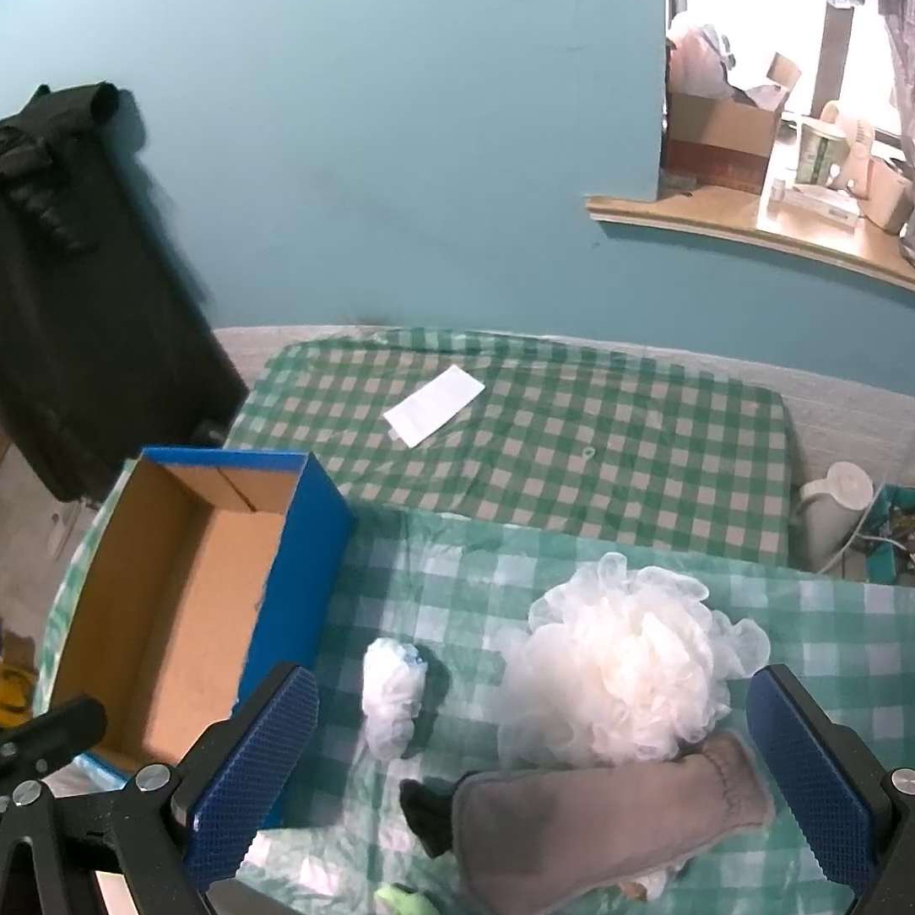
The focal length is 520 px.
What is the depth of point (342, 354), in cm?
108.2
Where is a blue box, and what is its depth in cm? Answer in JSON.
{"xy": [213, 572], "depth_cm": 47.0}
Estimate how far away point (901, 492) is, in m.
1.050
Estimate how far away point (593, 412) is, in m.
0.952
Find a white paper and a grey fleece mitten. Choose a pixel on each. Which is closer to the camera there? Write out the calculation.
White paper: pixel (437, 401), depth ~ 99.3 cm
Grey fleece mitten: pixel (541, 839), depth ~ 26.5 cm
Comparison: 26.5 < 99.3
Answer: grey fleece mitten
